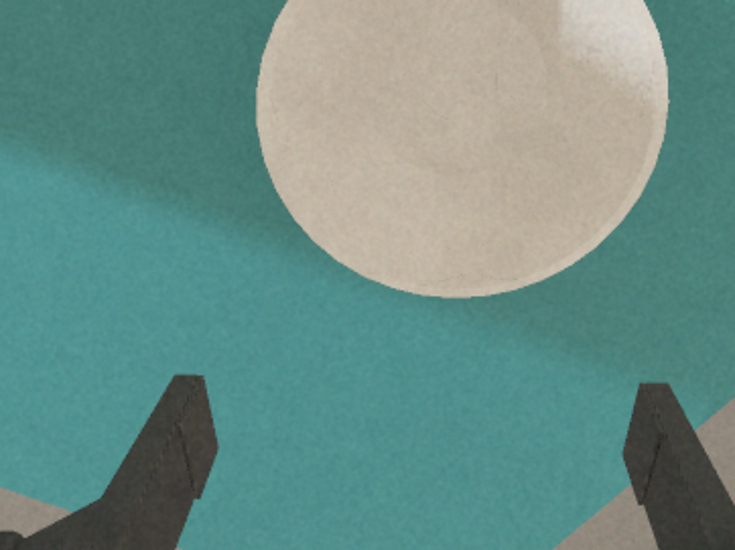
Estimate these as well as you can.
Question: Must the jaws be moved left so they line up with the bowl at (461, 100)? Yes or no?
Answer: no

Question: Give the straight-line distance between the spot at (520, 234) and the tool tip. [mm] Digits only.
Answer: 65

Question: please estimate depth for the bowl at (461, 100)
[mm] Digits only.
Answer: 183

